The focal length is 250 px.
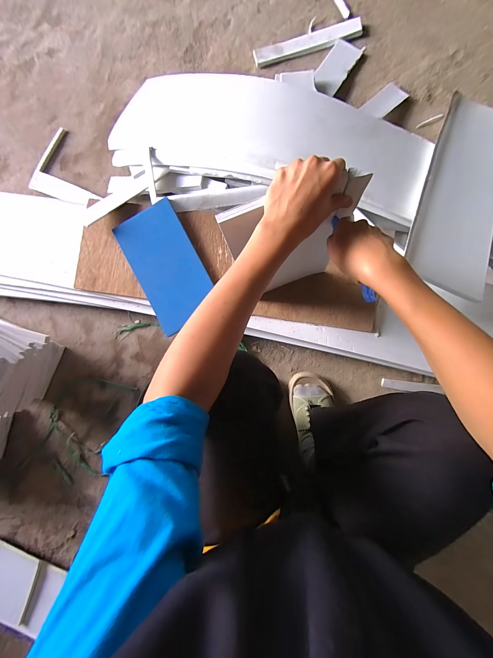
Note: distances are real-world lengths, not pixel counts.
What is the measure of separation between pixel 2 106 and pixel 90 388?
95.6cm

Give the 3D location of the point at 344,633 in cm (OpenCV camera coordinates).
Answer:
(4.3, 13.4, 11.2)

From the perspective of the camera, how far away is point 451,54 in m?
0.645

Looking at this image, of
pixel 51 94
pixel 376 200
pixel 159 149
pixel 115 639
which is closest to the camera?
pixel 115 639

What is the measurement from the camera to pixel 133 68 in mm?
781

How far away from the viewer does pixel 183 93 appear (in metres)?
0.674

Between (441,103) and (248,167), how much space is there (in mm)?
538

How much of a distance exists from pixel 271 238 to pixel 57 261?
2.171 feet

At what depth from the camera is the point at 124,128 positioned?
2.229 ft

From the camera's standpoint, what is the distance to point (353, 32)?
668mm

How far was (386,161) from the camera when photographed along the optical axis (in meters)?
0.546

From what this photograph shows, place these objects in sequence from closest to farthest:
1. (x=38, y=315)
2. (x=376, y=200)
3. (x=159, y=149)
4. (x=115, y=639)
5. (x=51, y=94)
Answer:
(x=115, y=639), (x=376, y=200), (x=159, y=149), (x=38, y=315), (x=51, y=94)

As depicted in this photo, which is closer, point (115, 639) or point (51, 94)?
point (115, 639)

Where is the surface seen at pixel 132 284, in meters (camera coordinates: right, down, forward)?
(-0.272, -0.106, 0.606)

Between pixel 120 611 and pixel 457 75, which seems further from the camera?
pixel 457 75

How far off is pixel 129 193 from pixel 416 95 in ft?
2.529

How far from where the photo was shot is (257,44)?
28.32 inches

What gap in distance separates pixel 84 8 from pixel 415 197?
46.62 inches

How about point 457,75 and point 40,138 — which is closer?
point 457,75

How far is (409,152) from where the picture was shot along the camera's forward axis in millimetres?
566

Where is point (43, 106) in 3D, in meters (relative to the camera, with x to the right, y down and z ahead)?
(-0.638, -0.702, 0.798)

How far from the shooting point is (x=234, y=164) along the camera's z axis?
57.2cm

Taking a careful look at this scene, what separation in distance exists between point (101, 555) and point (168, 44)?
1174 millimetres
